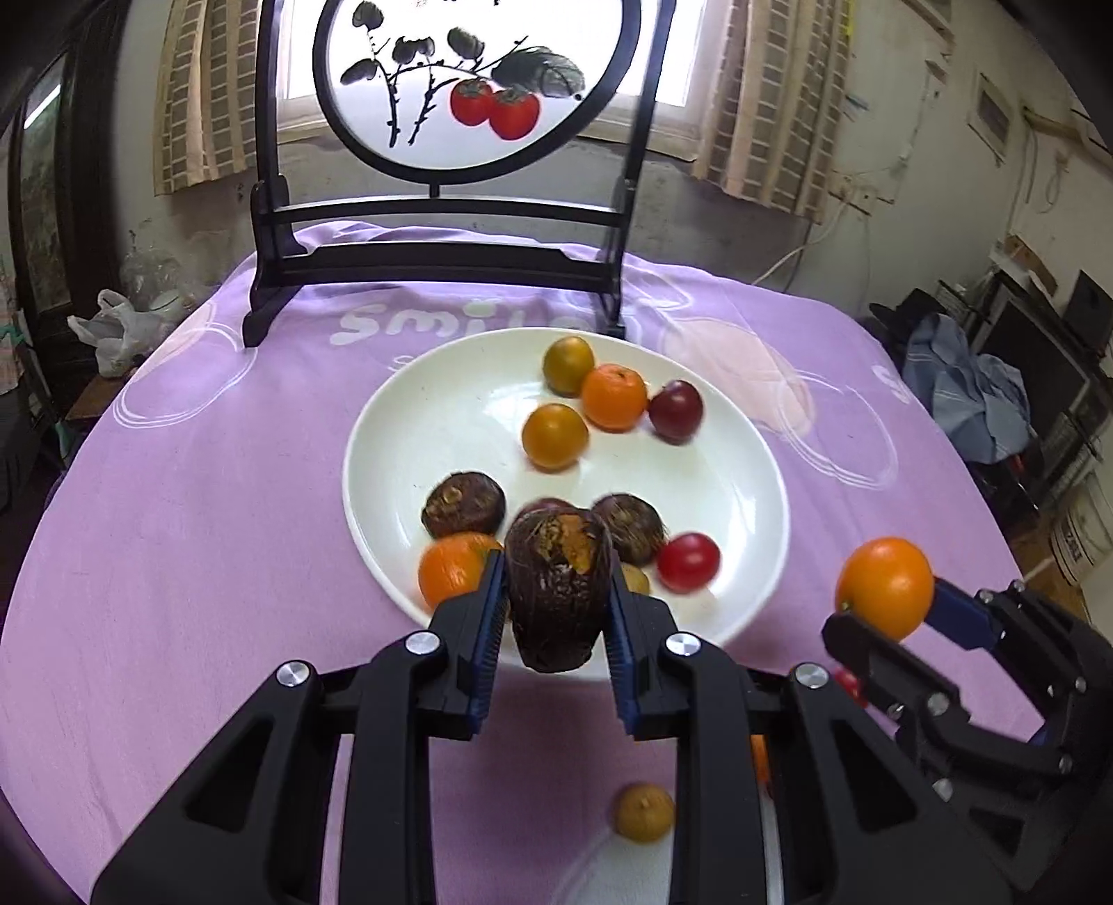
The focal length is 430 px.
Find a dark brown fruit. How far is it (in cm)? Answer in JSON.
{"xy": [465, 500], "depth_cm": 20.3}
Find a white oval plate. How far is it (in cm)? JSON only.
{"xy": [453, 410], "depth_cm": 27.7}
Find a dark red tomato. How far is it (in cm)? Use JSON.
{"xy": [686, 560], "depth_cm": 19.5}
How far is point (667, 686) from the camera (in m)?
0.070
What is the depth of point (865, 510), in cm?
27.0
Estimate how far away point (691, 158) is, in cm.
75.7
